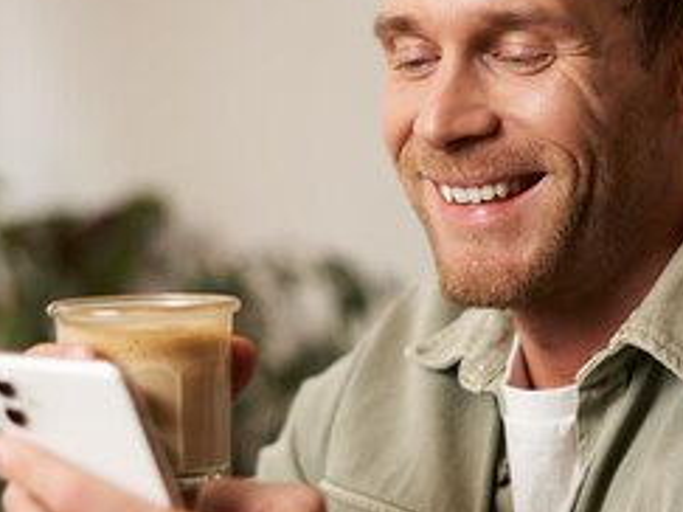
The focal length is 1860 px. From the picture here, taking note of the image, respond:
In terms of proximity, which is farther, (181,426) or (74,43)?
(74,43)

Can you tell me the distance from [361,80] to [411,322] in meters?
1.82

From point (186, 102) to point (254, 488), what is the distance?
9.44 feet

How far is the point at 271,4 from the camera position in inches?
140

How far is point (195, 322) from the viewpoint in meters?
1.09

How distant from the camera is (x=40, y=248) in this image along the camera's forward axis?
12.4ft

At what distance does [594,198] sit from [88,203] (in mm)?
2818

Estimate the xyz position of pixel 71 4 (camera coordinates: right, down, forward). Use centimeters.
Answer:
(-59, -55, 415)

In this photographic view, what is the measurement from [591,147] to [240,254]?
2.33m

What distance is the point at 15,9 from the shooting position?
14.3 ft

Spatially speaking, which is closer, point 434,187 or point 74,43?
point 434,187

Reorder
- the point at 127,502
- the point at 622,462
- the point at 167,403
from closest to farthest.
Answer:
the point at 127,502
the point at 167,403
the point at 622,462

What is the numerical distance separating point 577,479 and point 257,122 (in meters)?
2.30

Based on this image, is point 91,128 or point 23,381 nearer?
point 23,381

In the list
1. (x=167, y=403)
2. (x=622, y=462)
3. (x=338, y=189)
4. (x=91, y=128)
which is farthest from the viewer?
(x=91, y=128)

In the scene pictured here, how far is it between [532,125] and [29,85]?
308cm

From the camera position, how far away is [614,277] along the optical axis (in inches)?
56.0

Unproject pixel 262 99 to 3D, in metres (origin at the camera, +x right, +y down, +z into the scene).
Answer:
(-0.15, -0.30, 3.59)

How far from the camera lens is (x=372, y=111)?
3343 millimetres

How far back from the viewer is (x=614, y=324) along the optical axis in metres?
1.44

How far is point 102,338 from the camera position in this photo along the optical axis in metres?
1.08

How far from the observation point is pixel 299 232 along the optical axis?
3.51m

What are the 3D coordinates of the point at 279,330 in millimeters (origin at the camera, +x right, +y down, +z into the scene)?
(-117, 142, 3552)
